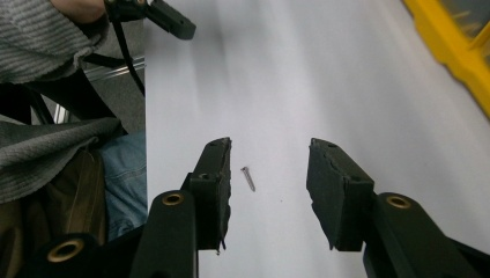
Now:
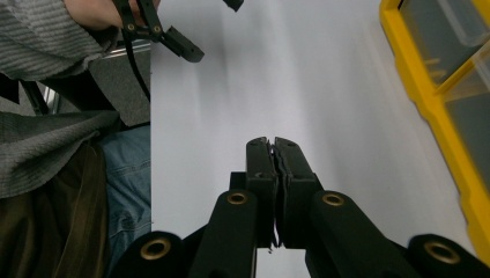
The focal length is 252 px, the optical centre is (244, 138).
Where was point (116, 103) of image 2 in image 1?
[123, 119]
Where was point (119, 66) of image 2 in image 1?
[125, 83]
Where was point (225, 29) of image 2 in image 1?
[222, 14]
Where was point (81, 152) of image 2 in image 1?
[78, 158]
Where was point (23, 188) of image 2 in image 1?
[12, 196]
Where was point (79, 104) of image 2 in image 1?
[79, 113]
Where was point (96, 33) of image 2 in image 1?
[84, 26]
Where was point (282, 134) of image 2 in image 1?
[291, 116]
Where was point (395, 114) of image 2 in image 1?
[422, 80]
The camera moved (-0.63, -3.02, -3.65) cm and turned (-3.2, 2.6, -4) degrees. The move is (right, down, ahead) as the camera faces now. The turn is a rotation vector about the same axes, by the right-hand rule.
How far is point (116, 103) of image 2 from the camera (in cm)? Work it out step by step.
Same point in image 1: (123, 119)
Lens distortion: small
With the camera's turn undone = (123, 119) rotated by (3.2, -2.6, 4) degrees = (110, 95)
Disparity in y = 95 - 103 = -8 px, too small to triangulate
Depth by eye ≈ 116.9 cm
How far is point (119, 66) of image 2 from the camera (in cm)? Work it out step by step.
Same point in image 1: (125, 83)
Lens distortion: small
With the camera's turn undone = (125, 83) rotated by (3.2, -2.6, 4) degrees = (114, 58)
Disparity in y = 58 - 66 = -8 px, too small to triangulate
Depth by eye ≈ 124.7 cm
